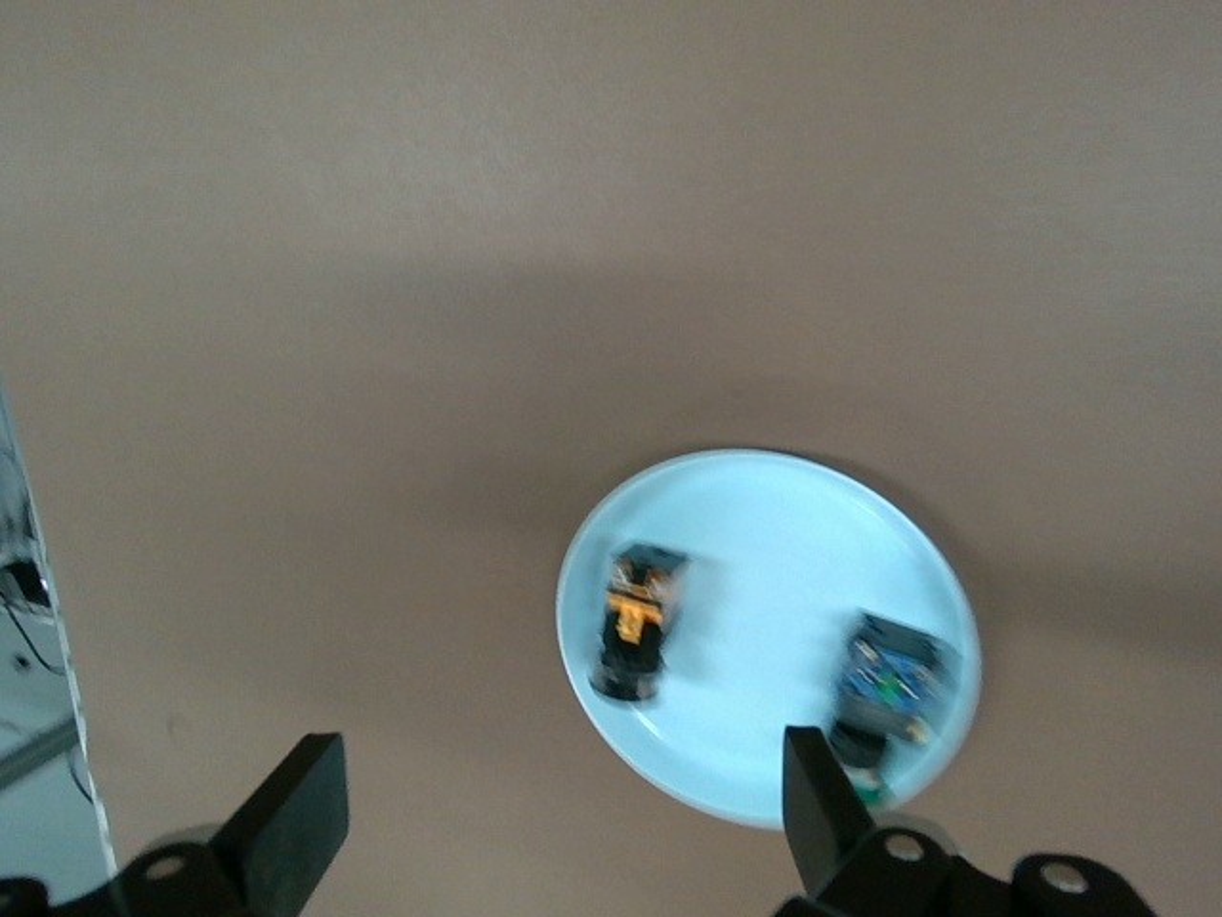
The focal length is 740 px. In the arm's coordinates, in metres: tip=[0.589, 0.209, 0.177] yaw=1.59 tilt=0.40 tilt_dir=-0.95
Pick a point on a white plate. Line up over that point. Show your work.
White plate: pixel (795, 549)
Spot straight below the gripper: (723, 495)
Gap right in the picture ≈ 0.031 m
Gap up in the picture ≈ -0.023 m
Picture right, in the arm's axes = (cos(yaw), sin(yaw)) = (cos(1.59), sin(1.59)) = (-0.019, 1.000)
Picture up, in the arm's axes = (-sin(yaw), cos(yaw)) = (-1.000, -0.019)
Move = gap right * picture right + gap up * picture up = 0.031 * (-0.019, 1.000) + (-0.023) * (-1.000, -0.019) = (0.022, 0.031) m
Goal = tip + move = (0.589, 0.209) + (0.022, 0.031) = (0.611, 0.240) m
Length of the move = sqrt(0.022^2 + 0.031^2) = 0.038 m
Lined up to begin with (within 0.02 m)? 0.038 >= 0.02, so no
